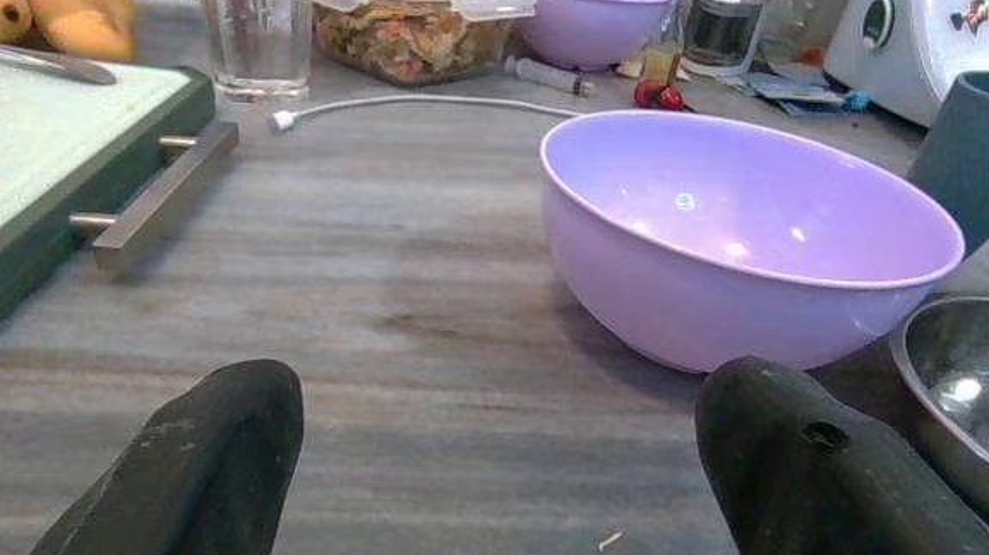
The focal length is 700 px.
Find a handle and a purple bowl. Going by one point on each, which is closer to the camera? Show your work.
Handle: at (122, 235), depth ≈ 23.5 cm
Purple bowl: at (717, 240), depth ≈ 27.9 cm
Comparison: 23.5 < 27.9
Closer: handle
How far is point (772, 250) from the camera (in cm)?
26.9
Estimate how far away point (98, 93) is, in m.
0.324
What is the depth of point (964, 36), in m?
0.475
